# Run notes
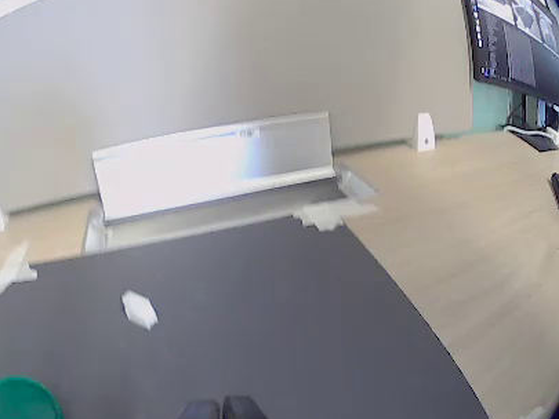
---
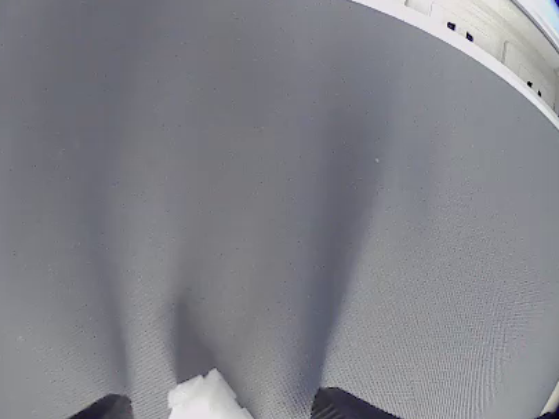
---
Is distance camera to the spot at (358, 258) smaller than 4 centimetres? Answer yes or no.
No
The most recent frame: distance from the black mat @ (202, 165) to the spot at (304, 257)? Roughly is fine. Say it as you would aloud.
Three centimetres
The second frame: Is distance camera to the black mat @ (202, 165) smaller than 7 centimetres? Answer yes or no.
No
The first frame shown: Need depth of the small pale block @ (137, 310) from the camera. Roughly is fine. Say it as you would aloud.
Twenty-eight centimetres
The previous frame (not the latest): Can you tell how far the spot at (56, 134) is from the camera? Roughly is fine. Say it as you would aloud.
Forty-three centimetres
